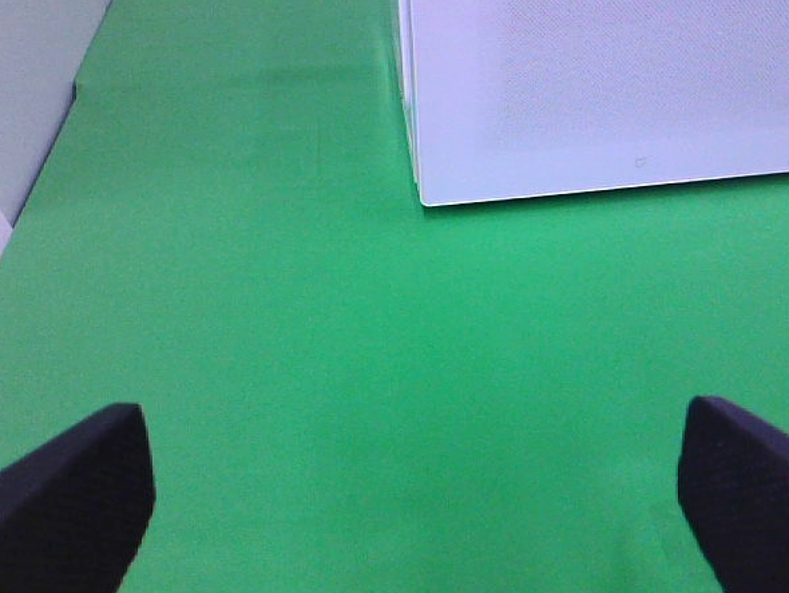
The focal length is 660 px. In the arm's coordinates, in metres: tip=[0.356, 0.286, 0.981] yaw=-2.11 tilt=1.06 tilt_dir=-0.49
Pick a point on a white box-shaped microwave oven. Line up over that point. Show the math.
White box-shaped microwave oven: pixel (542, 90)
Spot straight below the gripper: below the picture
Offset right in the picture: about 0.079 m
Offset up in the picture: about 0.351 m
Picture right, in the arm's axes = (cos(yaw), sin(yaw)) = (cos(-2.11), sin(-2.11)) = (-0.513, -0.858)
Picture up, in the arm's axes = (-sin(yaw), cos(yaw)) = (0.858, -0.513)
Move = offset right * picture right + offset up * picture up = 0.079 * (-0.513, -0.858) + 0.351 * (0.858, -0.513) = (0.261, -0.248) m
New position = tip + move = (0.356, 0.286) + (0.261, -0.248) = (0.617, 0.038) m
Distance to move = sqrt(0.261^2 + (-0.248)^2) = 0.360 m
Lined up before moving (within 0.02 m)? 0.360 >= 0.02, so no
